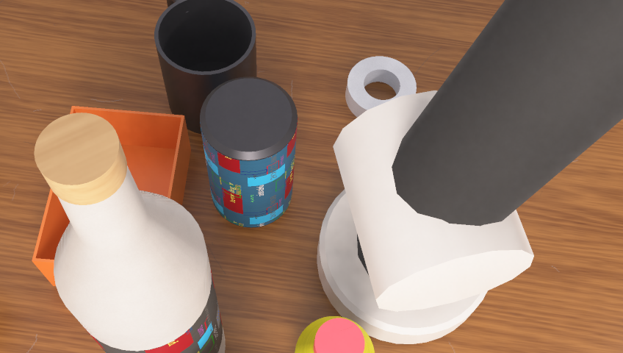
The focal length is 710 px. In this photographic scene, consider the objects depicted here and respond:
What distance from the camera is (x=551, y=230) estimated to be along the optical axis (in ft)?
1.921

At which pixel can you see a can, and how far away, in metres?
(250, 149), 0.465 metres

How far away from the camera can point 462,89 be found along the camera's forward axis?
0.354m

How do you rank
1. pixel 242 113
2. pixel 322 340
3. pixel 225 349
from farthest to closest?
pixel 225 349 > pixel 242 113 > pixel 322 340

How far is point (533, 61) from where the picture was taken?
0.307m

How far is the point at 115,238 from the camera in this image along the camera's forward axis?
29.7 cm

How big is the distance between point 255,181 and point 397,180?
0.375 feet

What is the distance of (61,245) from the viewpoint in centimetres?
34.0

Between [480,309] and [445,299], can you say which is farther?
[480,309]

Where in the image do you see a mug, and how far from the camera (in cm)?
(203, 49), 62.1 cm

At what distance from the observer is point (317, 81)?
25.16 inches

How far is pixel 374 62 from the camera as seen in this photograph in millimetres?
629

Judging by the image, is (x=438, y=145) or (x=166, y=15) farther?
(x=166, y=15)

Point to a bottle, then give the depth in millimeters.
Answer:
[125, 248], 309 millimeters

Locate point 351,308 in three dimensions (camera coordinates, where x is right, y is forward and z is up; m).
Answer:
(0.029, 0.513, -0.095)

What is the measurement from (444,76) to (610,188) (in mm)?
173

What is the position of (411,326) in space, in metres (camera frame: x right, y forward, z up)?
(0.071, 0.507, -0.107)

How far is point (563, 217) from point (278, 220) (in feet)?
0.779

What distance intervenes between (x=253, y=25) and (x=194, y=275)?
0.261 m

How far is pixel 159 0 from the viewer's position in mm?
671
